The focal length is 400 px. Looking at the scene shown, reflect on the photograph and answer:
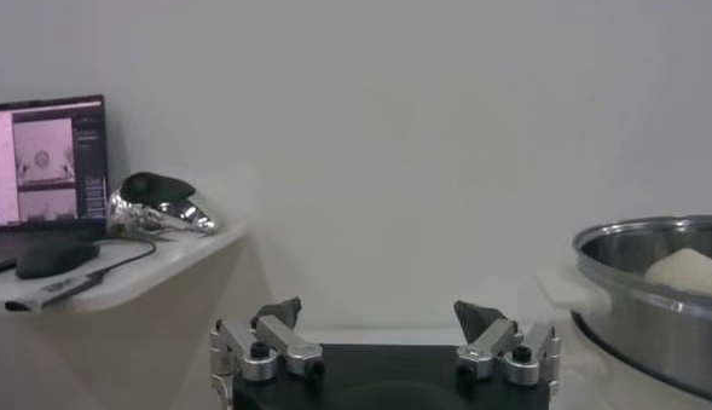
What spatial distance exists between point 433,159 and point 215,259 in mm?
456

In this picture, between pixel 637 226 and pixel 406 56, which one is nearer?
pixel 637 226

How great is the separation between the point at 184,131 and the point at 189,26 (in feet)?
0.619

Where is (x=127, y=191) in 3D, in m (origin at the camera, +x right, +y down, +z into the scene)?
(-0.392, -0.023, 0.687)

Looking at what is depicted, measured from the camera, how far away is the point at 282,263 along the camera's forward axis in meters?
0.756

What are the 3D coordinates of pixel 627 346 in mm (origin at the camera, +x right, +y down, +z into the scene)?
(216, 112, 306)

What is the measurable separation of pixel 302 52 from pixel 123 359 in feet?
2.400

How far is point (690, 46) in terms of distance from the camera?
0.609m

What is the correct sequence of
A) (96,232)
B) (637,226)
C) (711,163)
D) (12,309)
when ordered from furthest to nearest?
(96,232)
(711,163)
(637,226)
(12,309)

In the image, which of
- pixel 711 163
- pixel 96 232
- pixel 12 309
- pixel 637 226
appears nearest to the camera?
pixel 12 309

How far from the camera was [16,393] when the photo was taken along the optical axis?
90.0 centimetres

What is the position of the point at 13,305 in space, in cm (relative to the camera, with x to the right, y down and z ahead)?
(-33.2, 9.8, 38.9)

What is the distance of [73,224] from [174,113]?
11.17 inches

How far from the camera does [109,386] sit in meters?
0.861

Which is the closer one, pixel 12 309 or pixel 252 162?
pixel 12 309

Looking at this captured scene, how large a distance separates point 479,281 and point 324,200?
31.3 centimetres

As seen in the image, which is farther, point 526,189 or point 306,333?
point 306,333

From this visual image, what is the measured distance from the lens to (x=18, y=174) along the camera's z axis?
2.540 ft

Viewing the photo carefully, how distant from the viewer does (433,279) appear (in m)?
0.715

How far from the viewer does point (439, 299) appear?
71.7 centimetres

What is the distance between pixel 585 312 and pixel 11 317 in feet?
3.617

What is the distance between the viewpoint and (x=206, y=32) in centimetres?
72.3

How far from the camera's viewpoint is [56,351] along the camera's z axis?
2.848 feet
